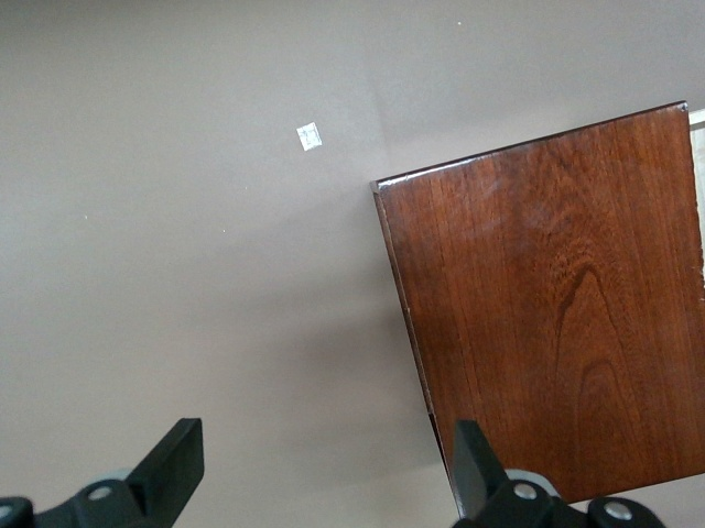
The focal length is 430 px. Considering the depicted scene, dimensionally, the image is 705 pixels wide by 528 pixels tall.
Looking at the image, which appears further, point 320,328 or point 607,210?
point 320,328

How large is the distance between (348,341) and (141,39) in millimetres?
454

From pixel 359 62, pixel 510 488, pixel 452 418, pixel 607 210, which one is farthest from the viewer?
pixel 359 62

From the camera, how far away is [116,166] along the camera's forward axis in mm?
533

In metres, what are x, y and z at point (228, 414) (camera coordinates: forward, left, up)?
(0.599, 0.179, -0.205)

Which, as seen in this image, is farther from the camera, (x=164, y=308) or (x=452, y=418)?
(x=164, y=308)

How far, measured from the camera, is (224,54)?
1.673ft

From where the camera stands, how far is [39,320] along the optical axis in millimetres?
570

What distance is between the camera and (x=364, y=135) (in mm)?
529

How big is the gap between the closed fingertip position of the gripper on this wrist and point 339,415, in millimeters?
459

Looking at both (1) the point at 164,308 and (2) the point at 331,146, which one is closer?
(2) the point at 331,146

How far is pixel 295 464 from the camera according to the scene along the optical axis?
61.4cm

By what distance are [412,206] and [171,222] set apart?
34.8 centimetres

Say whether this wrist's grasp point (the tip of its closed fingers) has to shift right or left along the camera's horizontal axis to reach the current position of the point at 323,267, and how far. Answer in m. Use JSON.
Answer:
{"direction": "left", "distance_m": 0.032}

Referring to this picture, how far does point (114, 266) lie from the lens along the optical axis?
1.829 feet

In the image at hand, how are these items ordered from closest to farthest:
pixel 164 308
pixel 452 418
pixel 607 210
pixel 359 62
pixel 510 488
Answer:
pixel 510 488 → pixel 607 210 → pixel 452 418 → pixel 359 62 → pixel 164 308

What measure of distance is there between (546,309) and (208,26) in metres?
0.489

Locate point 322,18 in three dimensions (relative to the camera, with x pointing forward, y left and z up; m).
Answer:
(0.503, 0.040, 0.298)

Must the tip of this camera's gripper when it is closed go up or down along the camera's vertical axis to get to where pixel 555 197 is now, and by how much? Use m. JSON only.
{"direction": "up", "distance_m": 0.120}

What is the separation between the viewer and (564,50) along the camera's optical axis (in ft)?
1.682

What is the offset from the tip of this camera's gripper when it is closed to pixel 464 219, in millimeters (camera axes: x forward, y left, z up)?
(183, -98, 102)

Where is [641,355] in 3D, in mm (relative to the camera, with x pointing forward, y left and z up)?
(372, -251, -77)

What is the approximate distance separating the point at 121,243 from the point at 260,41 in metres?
0.310

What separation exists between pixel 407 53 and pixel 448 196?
0.263m

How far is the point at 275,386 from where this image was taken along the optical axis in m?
0.591

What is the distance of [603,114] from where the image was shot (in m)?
0.527

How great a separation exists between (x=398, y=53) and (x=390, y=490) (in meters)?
0.596
